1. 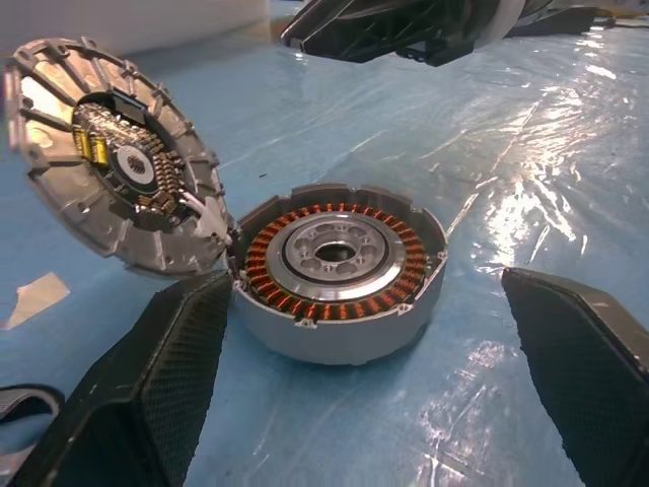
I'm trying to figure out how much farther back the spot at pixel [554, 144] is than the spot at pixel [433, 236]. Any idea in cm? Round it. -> 16cm farther.
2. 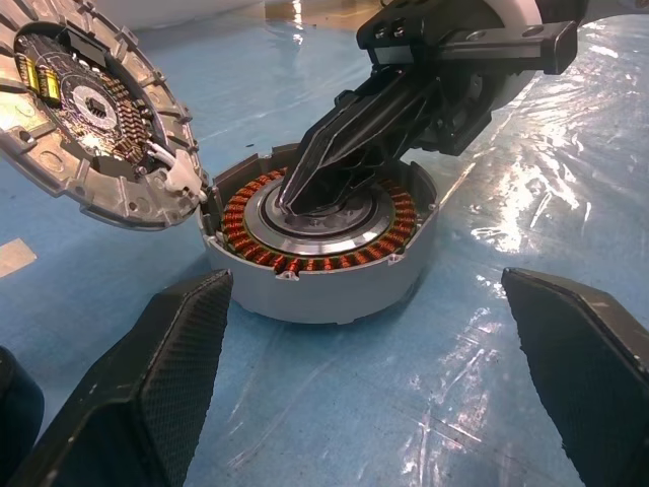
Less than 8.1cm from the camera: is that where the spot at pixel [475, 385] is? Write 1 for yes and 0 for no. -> 0
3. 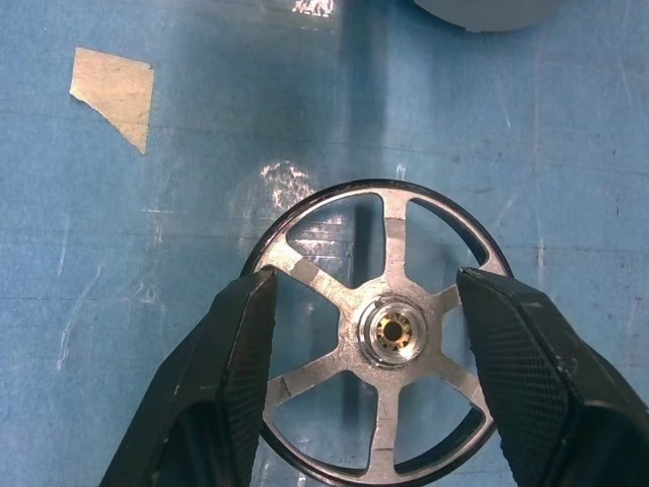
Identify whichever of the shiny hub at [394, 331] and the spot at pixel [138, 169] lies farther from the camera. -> the spot at pixel [138, 169]
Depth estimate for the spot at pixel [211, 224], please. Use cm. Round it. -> 13cm.
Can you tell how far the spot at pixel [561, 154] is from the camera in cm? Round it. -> About 16cm from the camera.
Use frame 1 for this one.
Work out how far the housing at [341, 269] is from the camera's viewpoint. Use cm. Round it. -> Around 16cm.
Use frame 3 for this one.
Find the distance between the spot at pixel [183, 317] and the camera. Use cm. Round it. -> It's about 13cm away.
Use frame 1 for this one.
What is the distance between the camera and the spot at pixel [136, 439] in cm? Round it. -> That's 6cm.
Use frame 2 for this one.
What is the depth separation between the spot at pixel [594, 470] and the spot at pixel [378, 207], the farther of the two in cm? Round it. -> 9cm, approximately.
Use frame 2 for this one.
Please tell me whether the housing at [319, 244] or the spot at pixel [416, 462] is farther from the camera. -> I think the housing at [319, 244].
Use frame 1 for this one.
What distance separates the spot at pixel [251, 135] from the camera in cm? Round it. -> About 36cm.
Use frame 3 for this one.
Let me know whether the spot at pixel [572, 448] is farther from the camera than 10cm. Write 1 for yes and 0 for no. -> 0
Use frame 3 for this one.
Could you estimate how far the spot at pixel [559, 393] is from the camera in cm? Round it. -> The camera is 6cm from the spot at pixel [559, 393].
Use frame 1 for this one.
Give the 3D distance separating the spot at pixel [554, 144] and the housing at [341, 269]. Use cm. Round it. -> Straight line: 28cm.
